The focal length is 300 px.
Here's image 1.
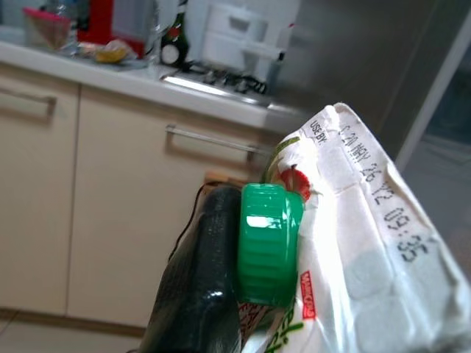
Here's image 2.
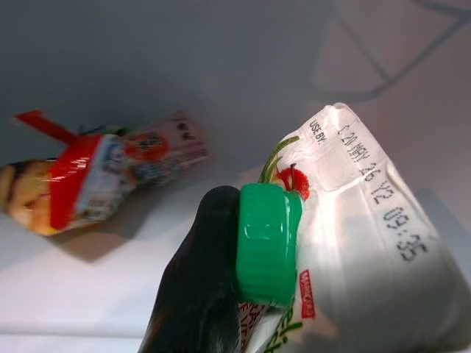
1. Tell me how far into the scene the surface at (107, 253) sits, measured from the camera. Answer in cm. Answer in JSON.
{"answer_cm": 16.8}
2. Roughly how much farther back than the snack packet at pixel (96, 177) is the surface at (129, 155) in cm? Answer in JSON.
{"answer_cm": 2.5}
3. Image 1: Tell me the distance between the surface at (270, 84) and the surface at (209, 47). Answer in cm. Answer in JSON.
{"answer_cm": 22.1}
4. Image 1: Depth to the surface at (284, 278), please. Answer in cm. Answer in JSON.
{"answer_cm": 6.5}
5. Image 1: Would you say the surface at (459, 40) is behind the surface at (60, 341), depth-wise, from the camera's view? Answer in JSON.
{"answer": false}
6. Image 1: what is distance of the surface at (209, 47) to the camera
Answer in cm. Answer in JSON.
{"answer_cm": 88.1}
